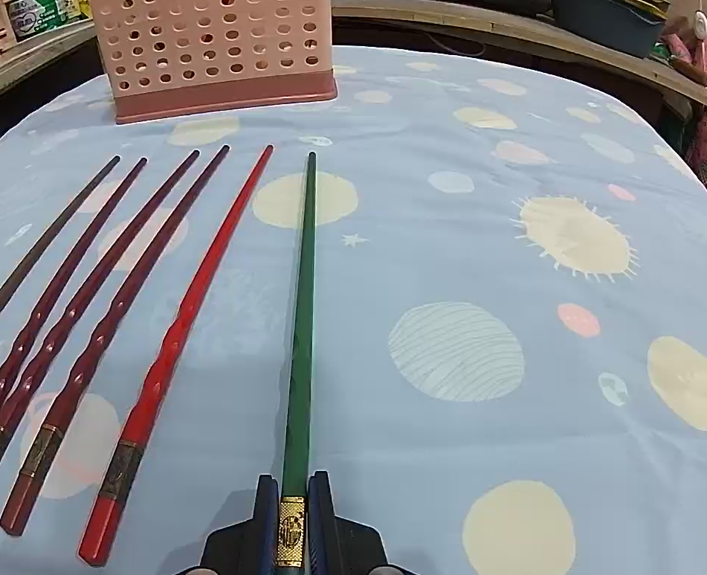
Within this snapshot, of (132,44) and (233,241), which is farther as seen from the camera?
(132,44)

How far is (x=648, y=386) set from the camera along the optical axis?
0.149m

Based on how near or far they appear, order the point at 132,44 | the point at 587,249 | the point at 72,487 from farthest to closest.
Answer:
the point at 132,44 > the point at 587,249 > the point at 72,487

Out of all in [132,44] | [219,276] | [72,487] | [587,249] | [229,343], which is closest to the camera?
[72,487]

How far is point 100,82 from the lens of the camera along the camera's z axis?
0.462m

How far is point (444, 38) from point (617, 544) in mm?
753

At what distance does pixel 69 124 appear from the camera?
0.354 metres

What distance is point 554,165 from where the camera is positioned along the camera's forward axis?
273mm

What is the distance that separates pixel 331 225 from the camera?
0.212 meters

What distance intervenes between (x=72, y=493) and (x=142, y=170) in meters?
0.207

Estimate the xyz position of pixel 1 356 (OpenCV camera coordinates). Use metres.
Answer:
(-0.149, 0.023, 0.153)

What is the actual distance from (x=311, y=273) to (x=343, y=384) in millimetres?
55

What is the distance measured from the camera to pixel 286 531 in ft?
0.335

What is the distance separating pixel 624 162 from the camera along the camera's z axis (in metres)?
0.299

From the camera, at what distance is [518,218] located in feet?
0.730

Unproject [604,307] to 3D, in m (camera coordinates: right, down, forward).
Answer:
(0.109, 0.004, 0.179)

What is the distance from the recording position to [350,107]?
328 millimetres

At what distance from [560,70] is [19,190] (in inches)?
31.78

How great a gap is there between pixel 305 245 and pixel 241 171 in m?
0.083

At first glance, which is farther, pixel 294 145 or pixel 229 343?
pixel 294 145

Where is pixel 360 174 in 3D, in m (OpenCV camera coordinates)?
(0.005, -0.062, 0.248)

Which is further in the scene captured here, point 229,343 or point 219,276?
point 219,276

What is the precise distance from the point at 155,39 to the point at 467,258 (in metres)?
0.284
